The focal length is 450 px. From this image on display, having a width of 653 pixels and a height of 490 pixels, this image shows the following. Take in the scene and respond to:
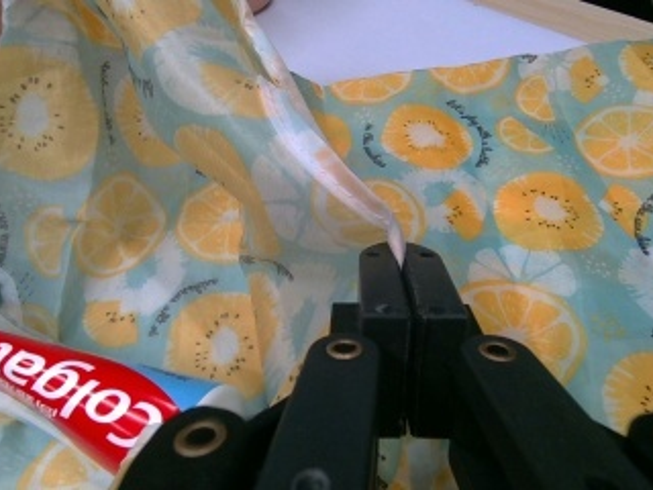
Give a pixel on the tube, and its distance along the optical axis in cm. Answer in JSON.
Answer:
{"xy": [41, 384], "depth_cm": 13.4}

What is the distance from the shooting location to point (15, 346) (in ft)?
0.441

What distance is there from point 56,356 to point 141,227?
0.283ft

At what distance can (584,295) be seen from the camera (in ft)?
0.554

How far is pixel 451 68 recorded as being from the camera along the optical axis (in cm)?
25.5

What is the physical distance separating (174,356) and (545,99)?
226mm

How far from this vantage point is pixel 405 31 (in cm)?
29.8

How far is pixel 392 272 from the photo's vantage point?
0.092 m

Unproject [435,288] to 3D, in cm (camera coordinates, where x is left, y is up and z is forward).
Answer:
(-2.1, -0.8, 8.3)

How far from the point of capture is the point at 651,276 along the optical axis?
0.170 metres

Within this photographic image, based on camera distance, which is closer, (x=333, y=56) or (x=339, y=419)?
(x=339, y=419)

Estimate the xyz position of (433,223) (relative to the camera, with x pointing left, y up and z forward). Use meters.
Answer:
(-0.049, 0.010, 0.199)

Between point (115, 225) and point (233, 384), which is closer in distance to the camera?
point (233, 384)

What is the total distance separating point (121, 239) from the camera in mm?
205

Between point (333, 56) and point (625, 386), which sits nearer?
point (625, 386)

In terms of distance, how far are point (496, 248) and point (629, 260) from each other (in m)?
0.053

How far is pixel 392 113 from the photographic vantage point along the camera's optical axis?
241 millimetres

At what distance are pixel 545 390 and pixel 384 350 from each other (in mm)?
27

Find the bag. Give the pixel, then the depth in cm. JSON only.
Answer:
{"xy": [551, 205], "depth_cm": 19.8}
